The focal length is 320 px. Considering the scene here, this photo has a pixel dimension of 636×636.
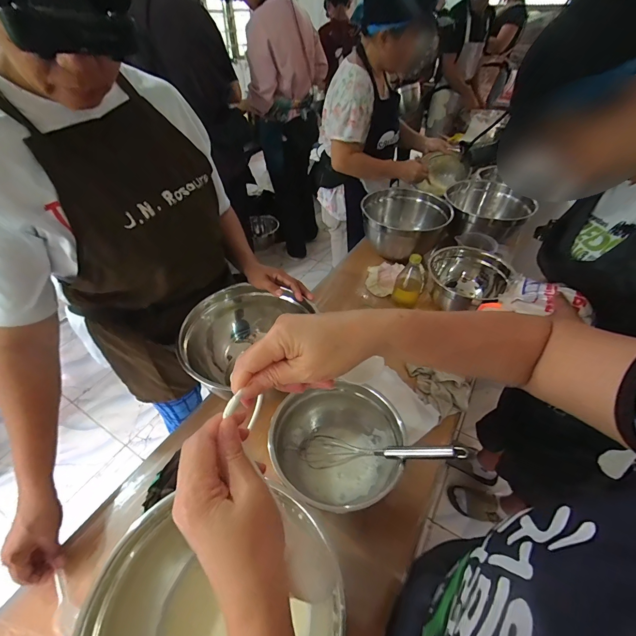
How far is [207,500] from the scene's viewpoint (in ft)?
0.682

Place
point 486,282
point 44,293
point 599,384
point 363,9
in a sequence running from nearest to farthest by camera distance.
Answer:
1. point 599,384
2. point 44,293
3. point 486,282
4. point 363,9

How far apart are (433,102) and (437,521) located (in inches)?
94.36

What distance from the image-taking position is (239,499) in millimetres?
213

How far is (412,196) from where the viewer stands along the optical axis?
102.8 centimetres

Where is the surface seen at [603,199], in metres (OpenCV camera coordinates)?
(0.470, -0.195, 0.532)

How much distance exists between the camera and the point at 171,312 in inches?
25.13

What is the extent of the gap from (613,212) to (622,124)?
0.127 metres

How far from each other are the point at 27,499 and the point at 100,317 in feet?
0.966

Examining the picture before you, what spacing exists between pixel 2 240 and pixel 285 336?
1.505ft

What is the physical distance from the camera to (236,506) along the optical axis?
0.210 metres

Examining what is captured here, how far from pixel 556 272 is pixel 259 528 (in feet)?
2.019

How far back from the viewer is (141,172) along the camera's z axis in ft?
1.699

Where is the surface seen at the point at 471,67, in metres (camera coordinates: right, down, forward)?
(0.931, -1.518, 1.962)

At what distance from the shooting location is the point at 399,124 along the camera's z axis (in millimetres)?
1208

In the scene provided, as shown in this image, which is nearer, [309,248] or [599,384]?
[599,384]

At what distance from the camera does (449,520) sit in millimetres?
1131

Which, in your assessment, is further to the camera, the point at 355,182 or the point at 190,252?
the point at 355,182

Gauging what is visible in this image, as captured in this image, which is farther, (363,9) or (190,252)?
(363,9)

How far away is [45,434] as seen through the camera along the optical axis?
0.498 m

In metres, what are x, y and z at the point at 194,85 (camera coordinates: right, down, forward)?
(-0.469, -0.885, 1.234)

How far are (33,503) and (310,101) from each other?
178.3cm

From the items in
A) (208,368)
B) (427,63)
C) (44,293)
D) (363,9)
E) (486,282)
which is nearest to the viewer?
(44,293)
